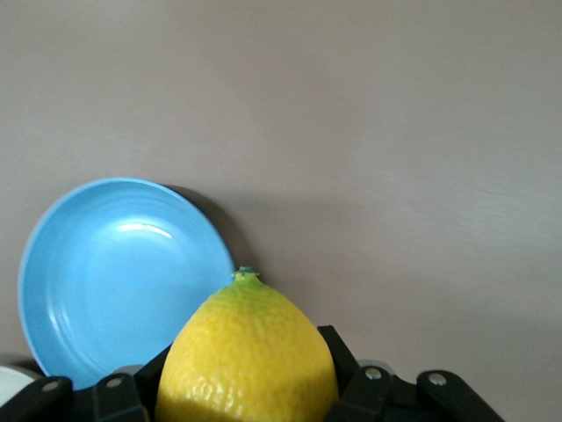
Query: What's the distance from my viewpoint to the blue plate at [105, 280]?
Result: 29.6 cm
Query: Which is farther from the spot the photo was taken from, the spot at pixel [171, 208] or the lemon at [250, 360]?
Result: the spot at pixel [171, 208]
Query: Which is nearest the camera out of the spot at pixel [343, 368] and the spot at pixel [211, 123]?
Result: the spot at pixel [343, 368]
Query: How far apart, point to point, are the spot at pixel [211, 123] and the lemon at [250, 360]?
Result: 22.3 cm
